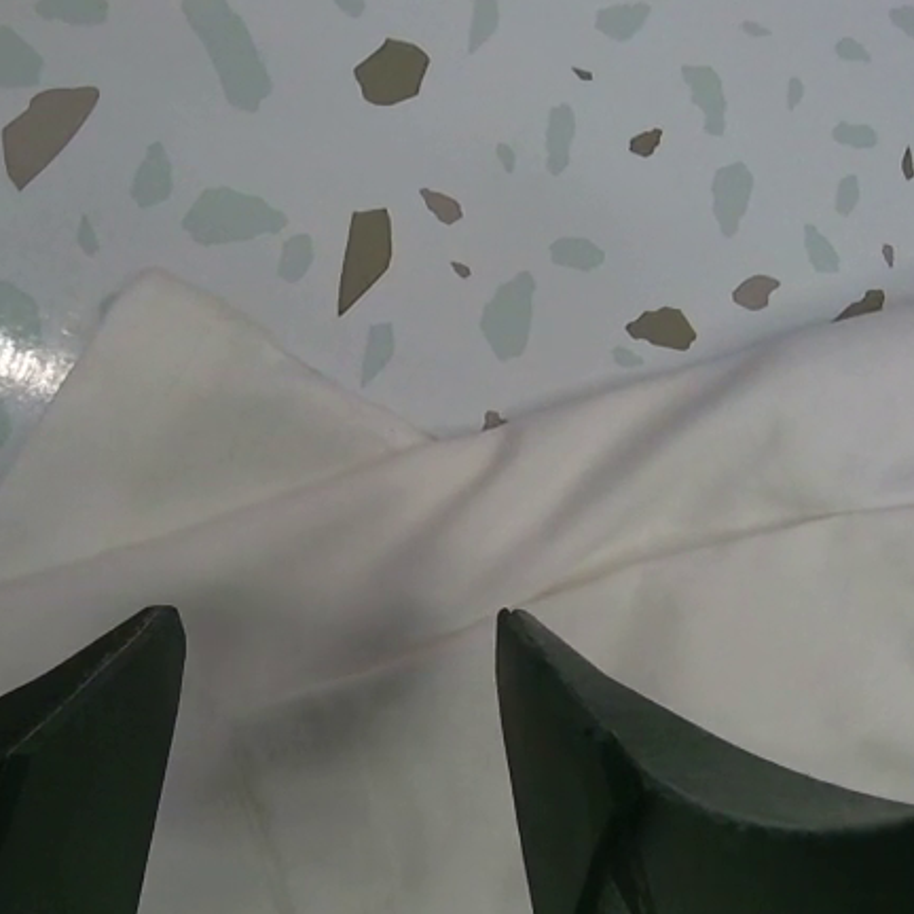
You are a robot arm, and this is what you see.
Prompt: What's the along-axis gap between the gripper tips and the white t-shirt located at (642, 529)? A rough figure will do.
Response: About 0.05m.

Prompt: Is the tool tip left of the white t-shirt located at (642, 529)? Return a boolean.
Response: True

